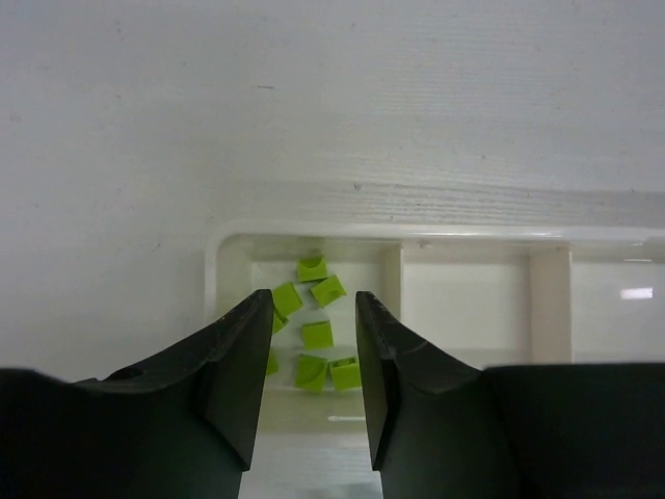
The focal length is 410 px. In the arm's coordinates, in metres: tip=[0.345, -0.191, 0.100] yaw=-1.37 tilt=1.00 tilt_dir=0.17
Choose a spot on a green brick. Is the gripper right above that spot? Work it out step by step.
Green brick: pixel (345, 369)
Spot straight below the gripper: (318, 299)
Gap right in the picture ≈ 0.014 m
Gap up in the picture ≈ -0.038 m
Picture right, in the arm's axes = (cos(yaw), sin(yaw)) = (cos(-1.37), sin(-1.37)) = (0.199, -0.980)
Picture up, in the arm's axes = (-sin(yaw), cos(yaw)) = (0.980, 0.199)
Move = gap right · picture right + gap up · picture up = 0.014 · (0.199, -0.980) + (-0.038) · (0.980, 0.199) = (-0.034, -0.021) m
Target = tip + move = (0.345, -0.191) + (-0.034, -0.021) = (0.311, -0.212) m
Length of the move = √((-0.034)² + (-0.021)²) = 0.040 m
Lined up (within 0.02 m)? 0.040 ≥ 0.02, so no
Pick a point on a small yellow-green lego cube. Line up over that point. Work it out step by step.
Small yellow-green lego cube: pixel (317, 333)
Spot straight below the gripper: (318, 299)
Gap right in the picture ≈ -0.001 m
Gap up in the picture ≈ -0.018 m
Picture right, in the arm's axes = (cos(yaw), sin(yaw)) = (cos(-1.37), sin(-1.37)) = (0.199, -0.980)
Picture up, in the arm's axes = (-sin(yaw), cos(yaw)) = (0.980, 0.199)
Move = gap right · picture right + gap up · picture up = -0.001 · (0.199, -0.980) + (-0.018) · (0.980, 0.199) = (-0.018, -0.003) m
Target = tip + move = (0.345, -0.191) + (-0.018, -0.003) = (0.327, -0.194) m
Length of the move = √((-0.018)² + (-0.003)²) = 0.018 m
Already lined up (within 0.02 m)? 0.018 < 0.02, so yes
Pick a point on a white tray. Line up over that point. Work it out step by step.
White tray: pixel (497, 295)
Spot straight below the gripper: (318, 299)
Gap right in the picture ≈ 0.105 m
Gap up in the picture ≈ 0.001 m
Picture right, in the arm's axes = (cos(yaw), sin(yaw)) = (cos(-1.37), sin(-1.37)) = (0.199, -0.980)
Picture up, in the arm's axes = (-sin(yaw), cos(yaw)) = (0.980, 0.199)
Move = gap right · picture right + gap up · picture up = 0.105 · (0.199, -0.980) + 0.001 · (0.980, 0.199) = (0.022, -0.103) m
Target = tip + move = (0.345, -0.191) + (0.022, -0.103) = (0.367, -0.294) m
Length of the move = √(0.022² + (-0.103)²) = 0.105 m
Already lined up (within 0.02 m)? 0.105 ≥ 0.02, so no
